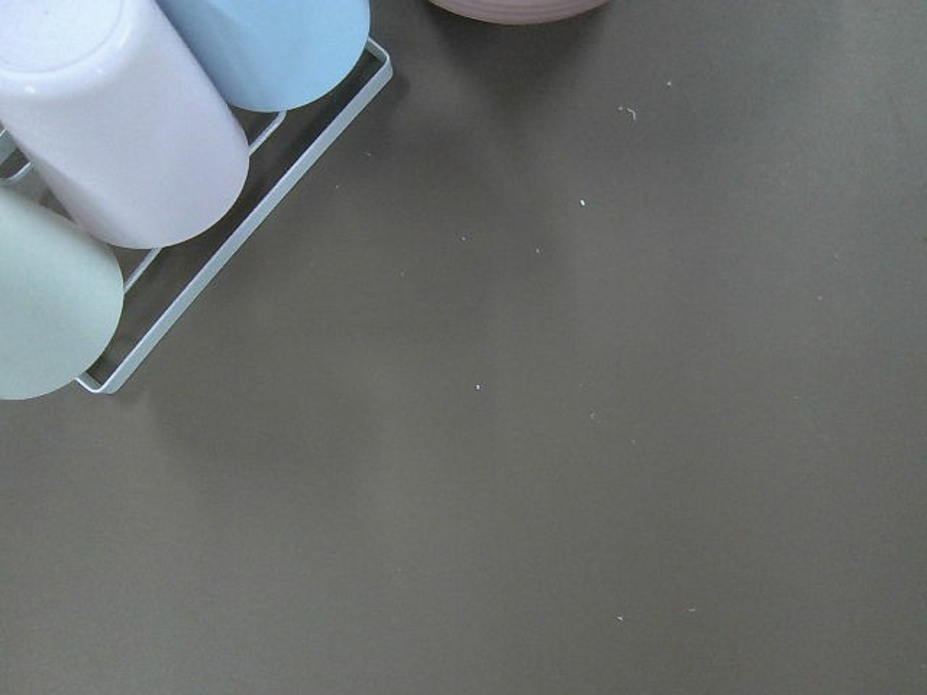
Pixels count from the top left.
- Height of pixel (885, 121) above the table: 0 centimeters
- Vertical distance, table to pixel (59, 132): 14 centimeters
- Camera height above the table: 34 centimeters
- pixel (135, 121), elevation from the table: 13 centimeters
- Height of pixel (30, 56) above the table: 16 centimeters
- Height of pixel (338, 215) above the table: 0 centimeters
